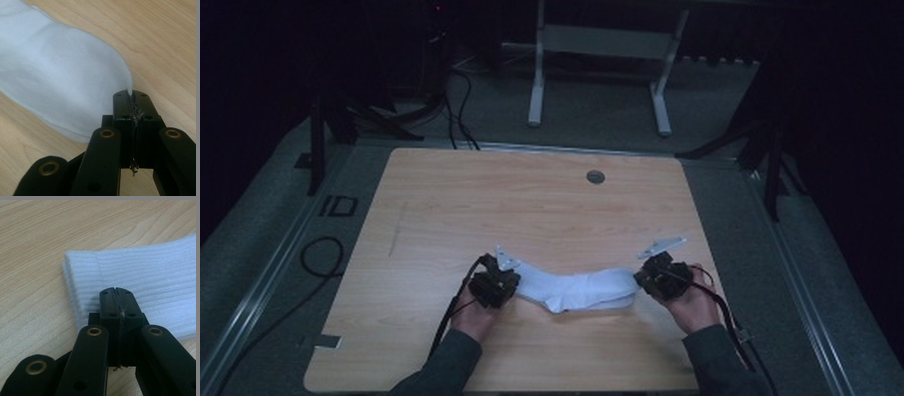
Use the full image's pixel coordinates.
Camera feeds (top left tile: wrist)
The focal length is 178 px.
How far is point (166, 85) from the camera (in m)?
0.169
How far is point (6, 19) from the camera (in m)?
0.159
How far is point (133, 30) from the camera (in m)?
0.177
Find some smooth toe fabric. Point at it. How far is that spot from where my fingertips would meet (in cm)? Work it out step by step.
Where the fingertips would meet: pixel (125, 111), depth ≈ 11.2 cm
Smooth toe fabric: pixel (40, 69), depth ≈ 14.7 cm
Forward = object depth - fingertip depth = 14.7 - 11.2 = 3.5 cm
Right of the fingertips ≈ -6.8 cm
Down from the fingertips ≈ -3.2 cm
Total distance = √(forward² + right² + down²) = √(3.5² + (-6.8)² + (-3.2)²) = 8.3 cm
